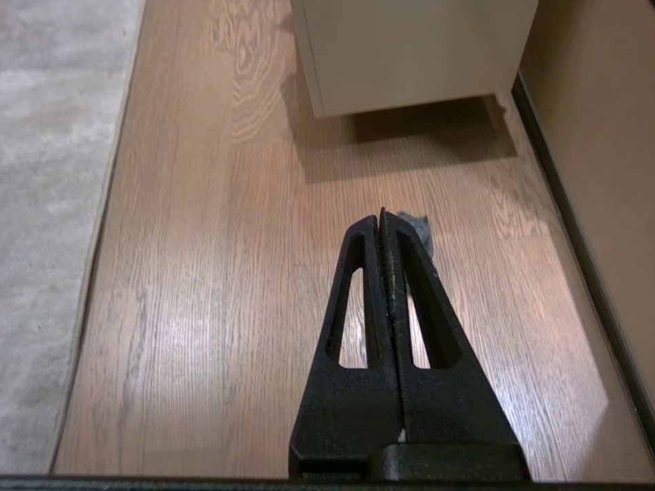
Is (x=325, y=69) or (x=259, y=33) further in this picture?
(x=259, y=33)

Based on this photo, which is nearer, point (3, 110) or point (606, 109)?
point (606, 109)

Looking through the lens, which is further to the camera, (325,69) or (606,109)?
(325,69)

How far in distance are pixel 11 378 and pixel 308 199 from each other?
61.5 cm

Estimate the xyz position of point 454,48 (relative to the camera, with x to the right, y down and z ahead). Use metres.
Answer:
(0.214, -0.335, 0.730)

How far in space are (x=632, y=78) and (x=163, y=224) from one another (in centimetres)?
83.2

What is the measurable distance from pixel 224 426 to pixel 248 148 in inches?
22.32

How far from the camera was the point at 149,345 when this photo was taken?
2.577 ft

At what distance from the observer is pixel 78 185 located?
0.97 m

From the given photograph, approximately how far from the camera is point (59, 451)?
722mm

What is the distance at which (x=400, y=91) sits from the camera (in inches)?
31.47

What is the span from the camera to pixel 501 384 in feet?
2.23

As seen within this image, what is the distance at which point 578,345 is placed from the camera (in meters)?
0.69

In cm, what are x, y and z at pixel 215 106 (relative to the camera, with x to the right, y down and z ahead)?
(-26.5, -33.1, 104.2)

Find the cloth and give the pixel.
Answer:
[419,228]

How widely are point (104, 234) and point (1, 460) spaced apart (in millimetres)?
422

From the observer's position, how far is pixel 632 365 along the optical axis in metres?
0.63

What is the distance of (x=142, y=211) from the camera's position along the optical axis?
0.92 m

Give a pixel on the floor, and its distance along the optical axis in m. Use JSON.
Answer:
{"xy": [213, 272], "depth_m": 0.836}
